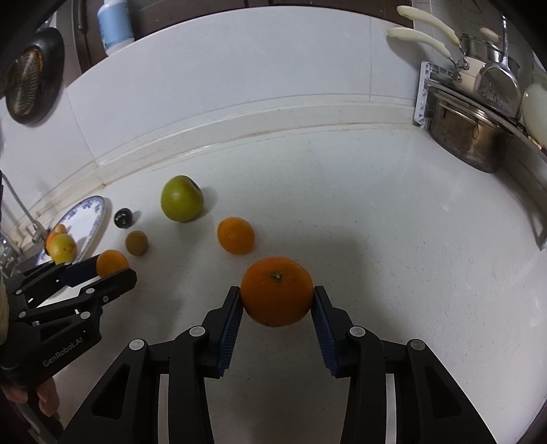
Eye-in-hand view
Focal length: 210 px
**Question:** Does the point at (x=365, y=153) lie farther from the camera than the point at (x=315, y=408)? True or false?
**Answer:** True.

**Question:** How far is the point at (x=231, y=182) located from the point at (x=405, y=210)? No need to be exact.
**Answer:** About 213 mm.

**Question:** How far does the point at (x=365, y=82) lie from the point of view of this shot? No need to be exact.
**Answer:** About 312 mm.

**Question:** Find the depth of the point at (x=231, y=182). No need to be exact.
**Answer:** About 263 mm.

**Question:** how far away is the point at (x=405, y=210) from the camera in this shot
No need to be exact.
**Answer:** About 202 mm.

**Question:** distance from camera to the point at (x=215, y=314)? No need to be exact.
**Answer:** About 89 mm.

